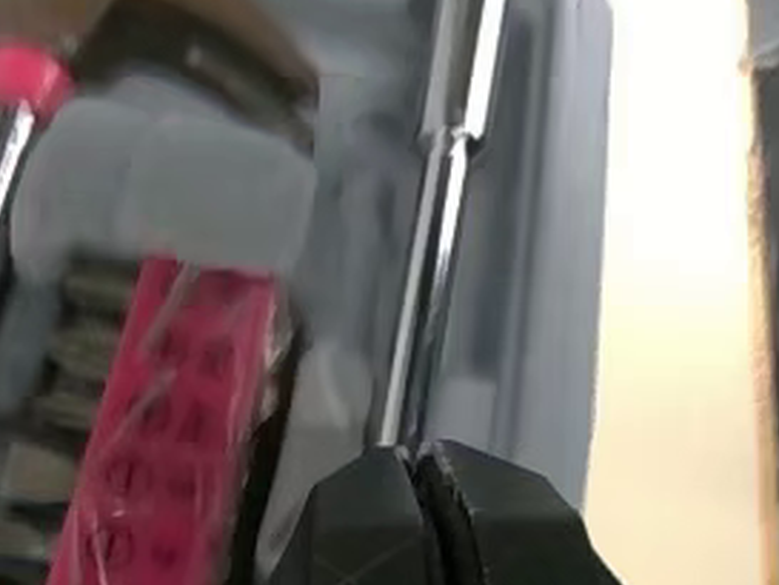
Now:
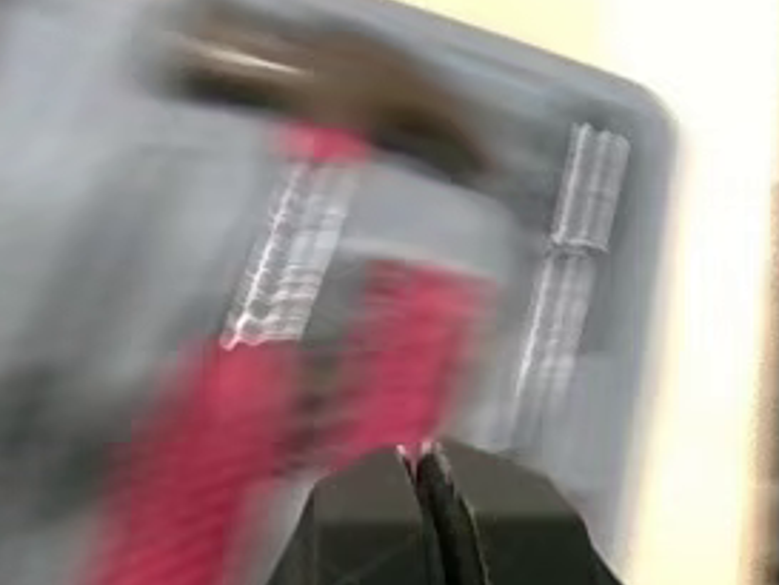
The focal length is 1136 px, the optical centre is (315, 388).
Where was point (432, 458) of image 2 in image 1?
on the gripper
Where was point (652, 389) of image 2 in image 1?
[583, 428]
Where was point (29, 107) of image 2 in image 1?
out of view
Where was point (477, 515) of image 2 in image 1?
on the gripper
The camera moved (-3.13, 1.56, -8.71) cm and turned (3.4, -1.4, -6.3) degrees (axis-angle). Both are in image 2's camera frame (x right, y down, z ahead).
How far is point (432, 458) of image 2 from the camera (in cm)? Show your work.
In image 1: it moves with the camera, so can't triangulate
Depth by eye ≈ 9.1 cm
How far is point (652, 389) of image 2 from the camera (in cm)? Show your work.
In image 1: (583, 428)
Lens distortion: small
Corrected for the turn = (583, 428) rotated by (-3.4, 1.4, 6.3) degrees = (604, 527)
Parallax in y = 527 − 389 = 138 px
Pixels from centre = 527 − 388 = 139 px
Depth = (focal length × move down − pixels from centre × move ahead) ÷ parallax = (1136 × 1.56 − 139 × (-8.71)) ÷ 138 = (1772.16 − (-1210.69)) ÷ 138 = 2982.85 ÷ 138 = 21.6 cm
